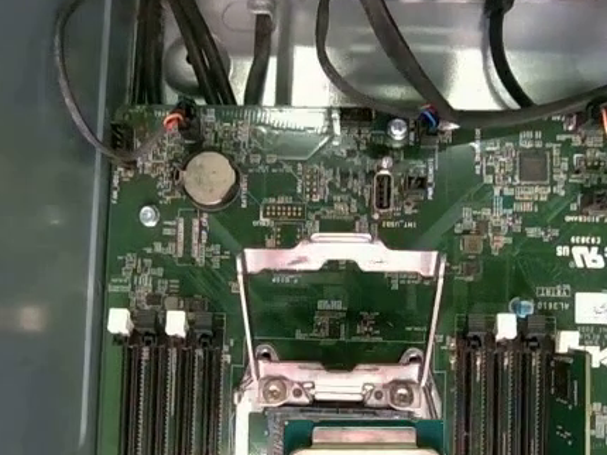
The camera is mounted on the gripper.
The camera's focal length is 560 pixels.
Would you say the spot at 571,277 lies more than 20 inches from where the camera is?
No.
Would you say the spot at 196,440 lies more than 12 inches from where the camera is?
No.
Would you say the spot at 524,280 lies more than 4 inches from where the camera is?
Yes.
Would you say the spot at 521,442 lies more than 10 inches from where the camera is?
No.
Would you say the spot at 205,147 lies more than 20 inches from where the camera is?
No.
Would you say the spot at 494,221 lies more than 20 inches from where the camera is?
No.
